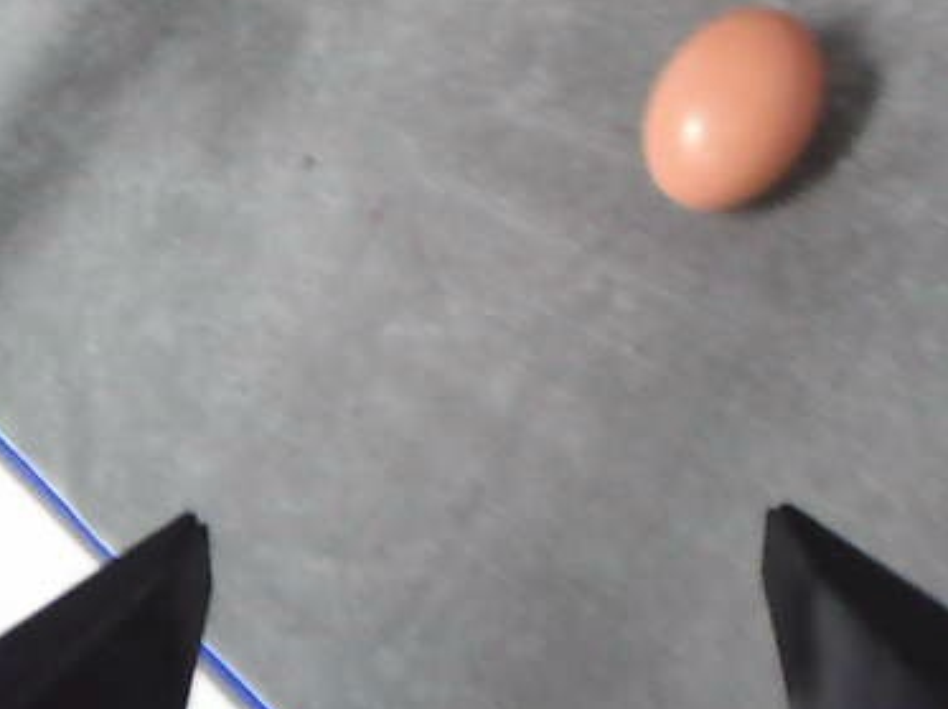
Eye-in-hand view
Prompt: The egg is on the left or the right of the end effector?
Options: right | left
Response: right

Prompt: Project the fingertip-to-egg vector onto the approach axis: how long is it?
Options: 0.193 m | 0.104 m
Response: 0.193 m

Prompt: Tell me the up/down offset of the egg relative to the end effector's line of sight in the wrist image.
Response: up: 0.003 m

